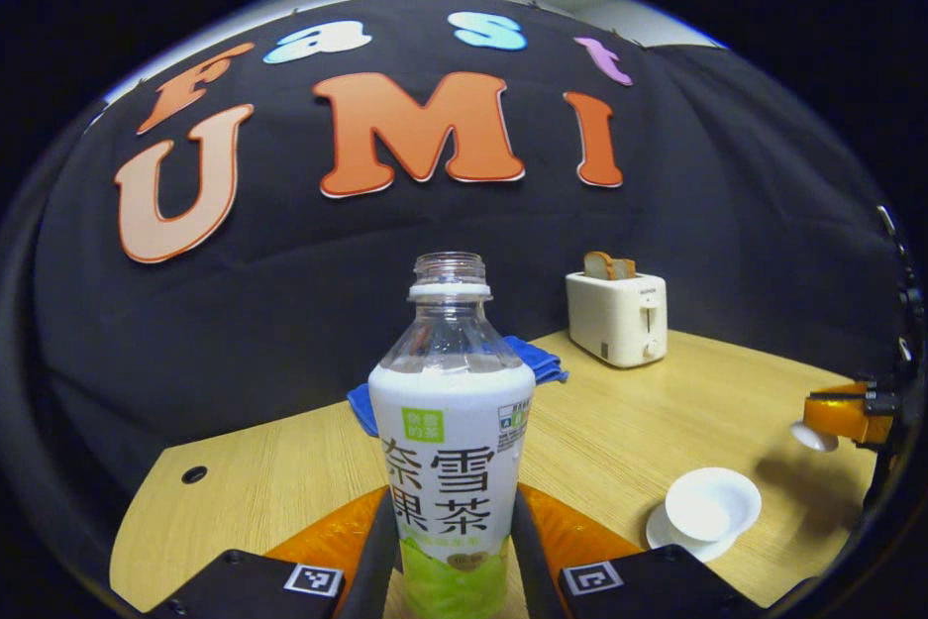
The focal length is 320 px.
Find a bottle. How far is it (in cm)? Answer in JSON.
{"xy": [451, 379], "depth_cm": 8.3}
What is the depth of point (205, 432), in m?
0.435
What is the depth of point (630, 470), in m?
0.251
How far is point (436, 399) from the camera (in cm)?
8.1
